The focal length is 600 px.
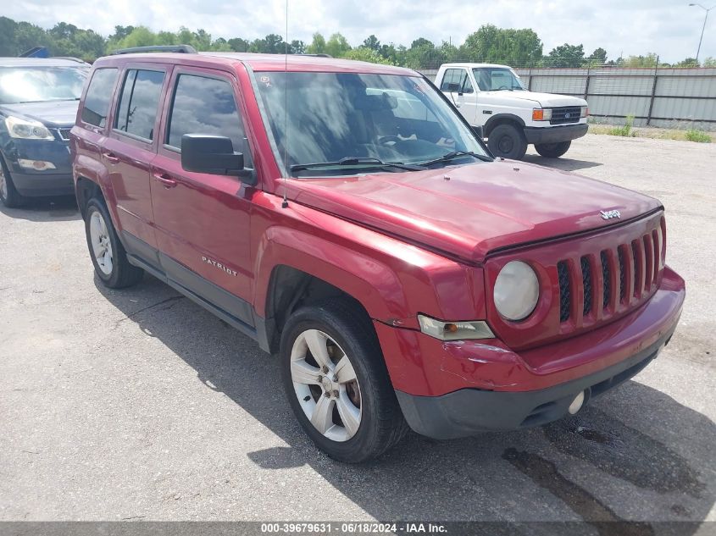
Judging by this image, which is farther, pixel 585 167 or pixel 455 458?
pixel 585 167

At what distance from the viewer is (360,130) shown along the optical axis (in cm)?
358

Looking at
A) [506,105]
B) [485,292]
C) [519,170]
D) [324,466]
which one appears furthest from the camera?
[506,105]

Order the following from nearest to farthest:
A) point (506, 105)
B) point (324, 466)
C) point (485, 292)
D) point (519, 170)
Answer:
point (485, 292) < point (324, 466) < point (519, 170) < point (506, 105)

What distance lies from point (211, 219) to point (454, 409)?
1967 mm

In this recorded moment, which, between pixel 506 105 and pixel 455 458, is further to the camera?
pixel 506 105

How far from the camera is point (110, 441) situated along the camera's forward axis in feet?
10.8

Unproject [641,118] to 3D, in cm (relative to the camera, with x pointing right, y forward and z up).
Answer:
(1107, 2348, 583)

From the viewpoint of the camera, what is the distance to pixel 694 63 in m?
41.4

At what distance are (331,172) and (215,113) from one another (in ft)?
3.03

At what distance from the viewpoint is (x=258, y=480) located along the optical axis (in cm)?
296

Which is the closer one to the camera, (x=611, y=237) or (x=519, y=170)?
(x=611, y=237)

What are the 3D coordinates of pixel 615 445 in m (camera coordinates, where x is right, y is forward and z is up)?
(1.37, 3.20, -0.95)

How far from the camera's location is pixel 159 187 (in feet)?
13.5

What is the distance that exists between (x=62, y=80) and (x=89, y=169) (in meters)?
5.54

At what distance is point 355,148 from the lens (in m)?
3.49

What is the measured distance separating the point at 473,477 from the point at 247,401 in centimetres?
144

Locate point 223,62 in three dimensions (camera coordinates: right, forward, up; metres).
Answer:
(-0.82, 3.68, 1.26)

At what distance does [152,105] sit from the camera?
433 cm

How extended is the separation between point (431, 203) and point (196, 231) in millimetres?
1725

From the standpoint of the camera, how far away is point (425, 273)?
2.37 m

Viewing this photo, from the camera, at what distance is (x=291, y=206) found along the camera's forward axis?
3.07 metres

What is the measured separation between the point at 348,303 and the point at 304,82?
59.5 inches
